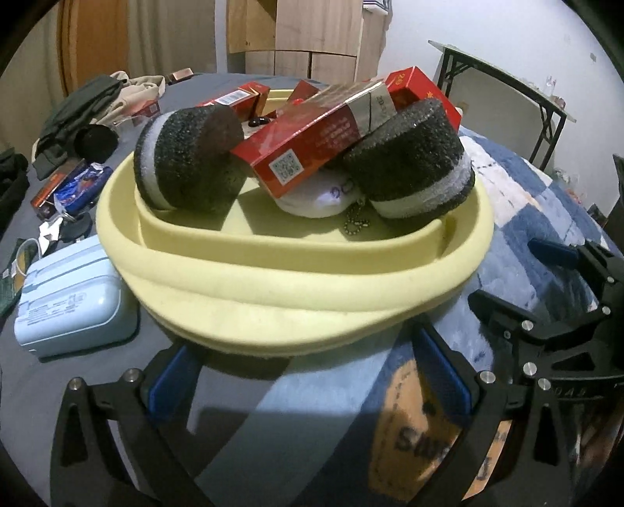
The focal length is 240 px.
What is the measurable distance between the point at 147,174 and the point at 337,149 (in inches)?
3.90

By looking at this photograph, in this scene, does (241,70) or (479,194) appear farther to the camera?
(241,70)

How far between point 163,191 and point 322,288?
96mm

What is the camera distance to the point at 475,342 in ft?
0.327

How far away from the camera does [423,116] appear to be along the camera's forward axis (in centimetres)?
8.3

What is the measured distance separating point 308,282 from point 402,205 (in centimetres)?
7.1

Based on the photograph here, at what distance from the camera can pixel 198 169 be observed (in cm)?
10.2

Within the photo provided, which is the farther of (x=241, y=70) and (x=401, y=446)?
(x=241, y=70)

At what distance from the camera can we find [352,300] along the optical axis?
72 mm

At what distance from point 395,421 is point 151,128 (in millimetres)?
187

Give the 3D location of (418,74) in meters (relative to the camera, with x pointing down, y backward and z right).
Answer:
(-0.110, -0.101, 0.067)

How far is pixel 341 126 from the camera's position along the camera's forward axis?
10.1 centimetres

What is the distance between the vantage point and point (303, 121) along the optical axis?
10.0cm

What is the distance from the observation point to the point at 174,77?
1.208ft

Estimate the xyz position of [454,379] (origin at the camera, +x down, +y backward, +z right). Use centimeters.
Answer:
(4.4, -6.6, 5.3)

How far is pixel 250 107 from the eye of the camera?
165mm

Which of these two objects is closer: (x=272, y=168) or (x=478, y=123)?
(x=272, y=168)
